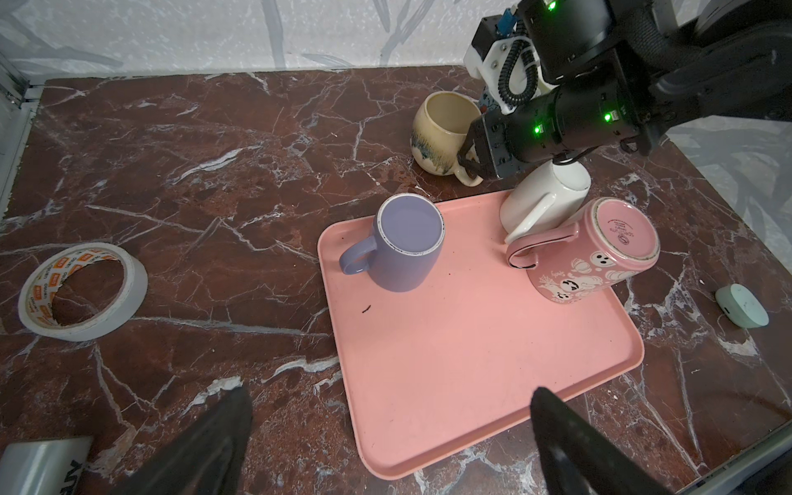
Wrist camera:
**Question:** Suppose the pink mug at [603, 246] was the goal and the gripper had been traveling to the left as the camera sees it. Has it stopped short or overshot?
**Answer:** Overshot

**Question:** If you covered the left half of this photo with your hand, would most of the white mug at [543, 201] still be visible?
**Answer:** Yes

